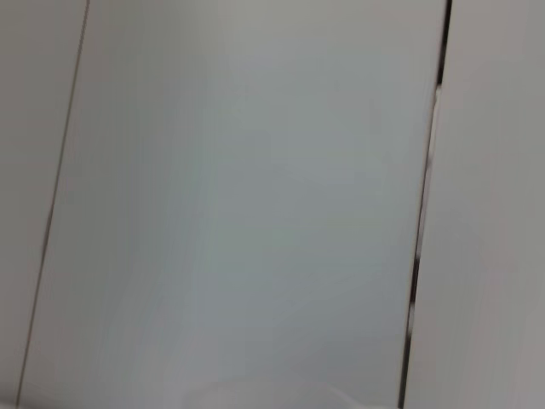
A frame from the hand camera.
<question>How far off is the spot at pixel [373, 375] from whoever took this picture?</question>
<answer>460 millimeters</answer>
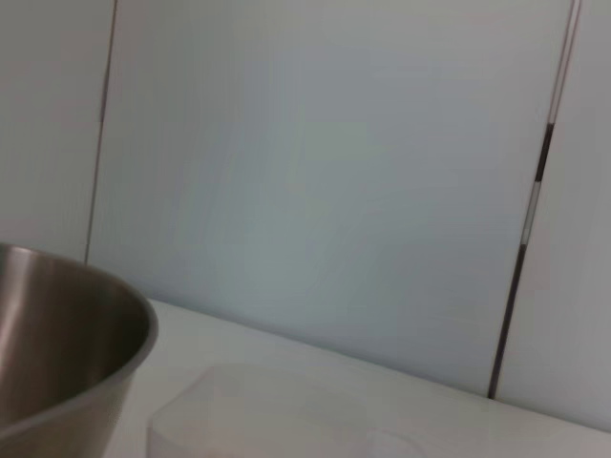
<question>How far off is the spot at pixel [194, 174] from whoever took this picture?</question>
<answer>546 millimeters</answer>
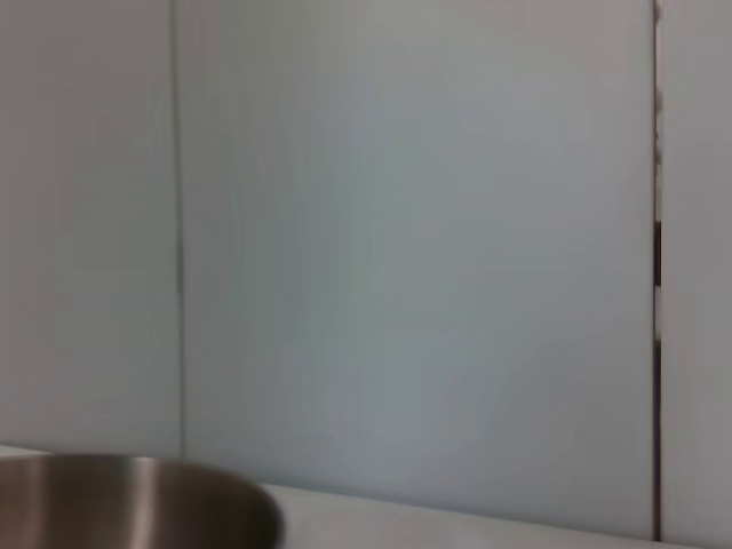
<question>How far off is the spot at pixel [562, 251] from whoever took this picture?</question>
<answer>494 millimeters</answer>
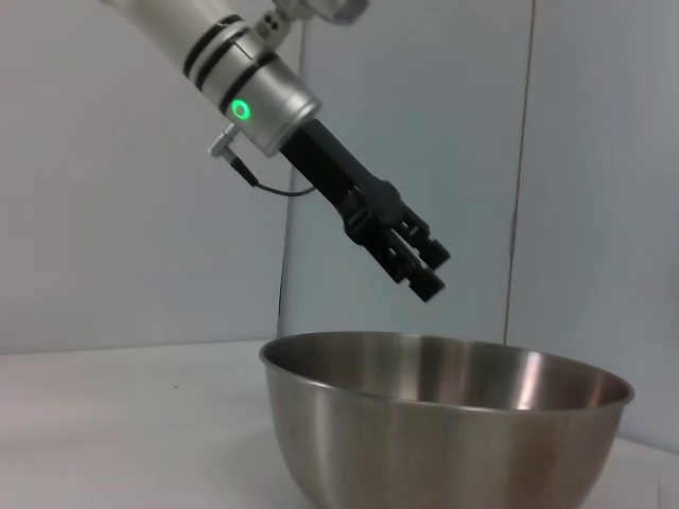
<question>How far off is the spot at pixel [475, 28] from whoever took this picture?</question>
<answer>733 millimeters</answer>
